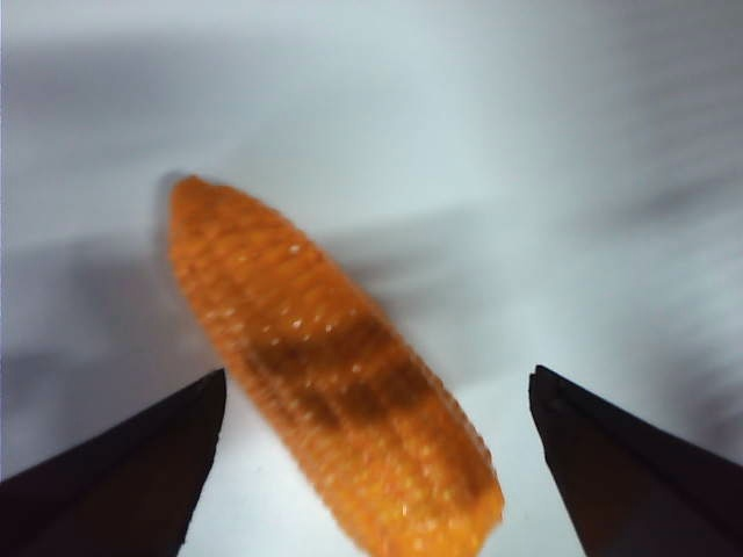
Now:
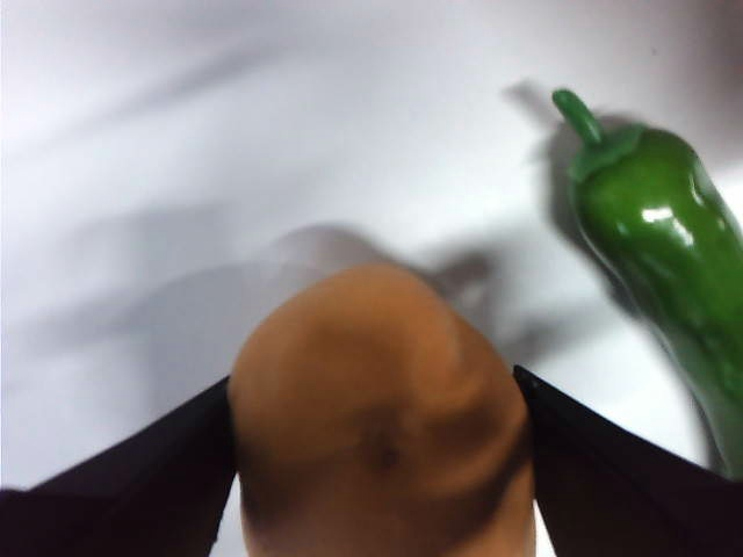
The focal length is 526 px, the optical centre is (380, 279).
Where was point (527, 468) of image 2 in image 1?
on the gripper
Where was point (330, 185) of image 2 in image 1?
out of view
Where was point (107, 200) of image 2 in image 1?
out of view
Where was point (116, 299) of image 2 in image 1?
out of view
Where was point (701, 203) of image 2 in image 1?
out of view
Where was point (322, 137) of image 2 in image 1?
out of view
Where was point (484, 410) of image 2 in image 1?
moved
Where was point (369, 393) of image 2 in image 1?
out of view
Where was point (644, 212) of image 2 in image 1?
out of view
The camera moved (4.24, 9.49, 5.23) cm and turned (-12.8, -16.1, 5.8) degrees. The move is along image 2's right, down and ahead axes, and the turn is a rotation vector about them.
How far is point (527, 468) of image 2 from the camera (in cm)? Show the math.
Same point in image 1: it moves with the camera, so can't triangulate
Depth by eye ≈ 10.3 cm
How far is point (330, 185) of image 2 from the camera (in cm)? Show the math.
Same point in image 1: out of view, so can't triangulate
Depth by eye ≈ 15.0 cm
